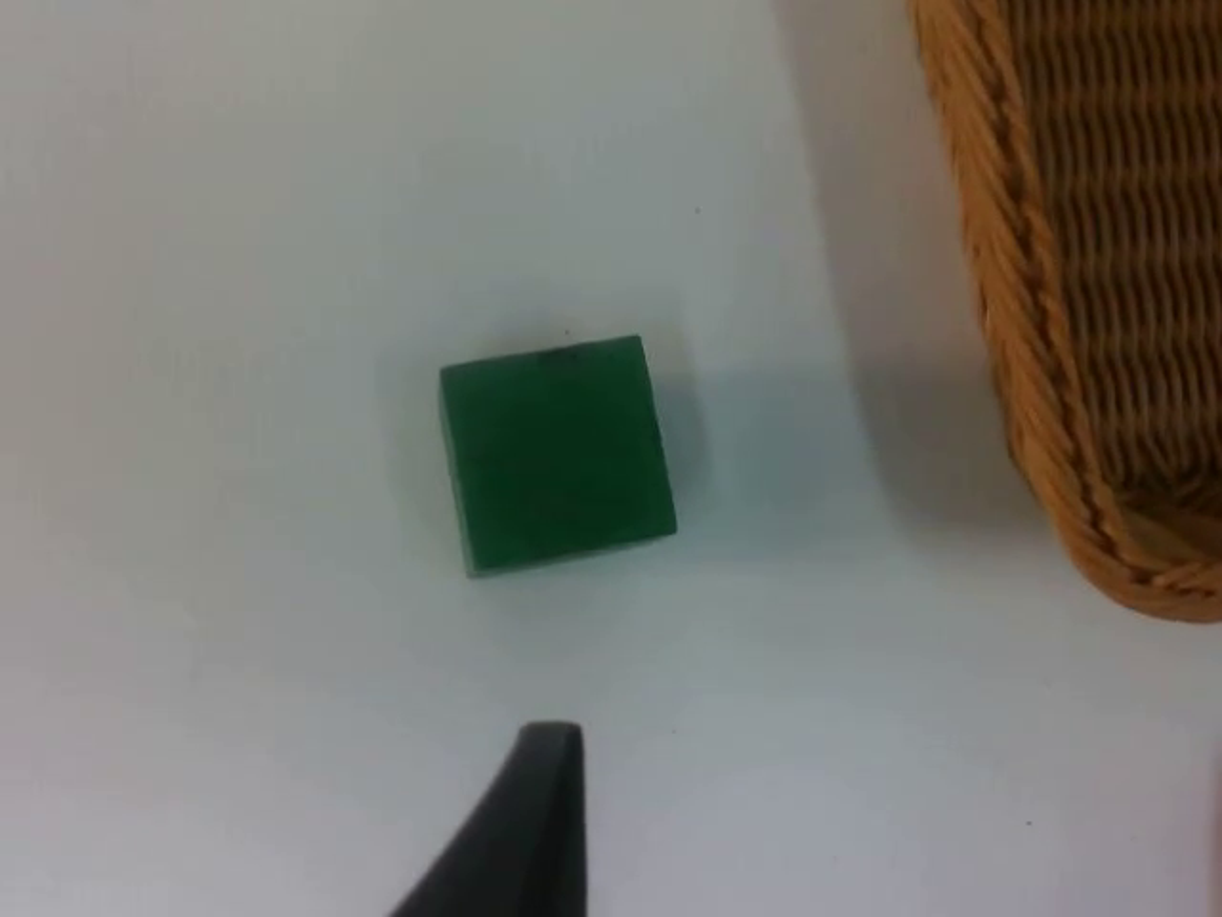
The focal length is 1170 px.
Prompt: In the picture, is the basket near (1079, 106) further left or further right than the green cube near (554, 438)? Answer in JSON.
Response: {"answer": "right"}

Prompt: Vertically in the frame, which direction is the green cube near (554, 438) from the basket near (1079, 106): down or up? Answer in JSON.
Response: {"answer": "down"}

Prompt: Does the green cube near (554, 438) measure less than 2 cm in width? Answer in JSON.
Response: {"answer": false}

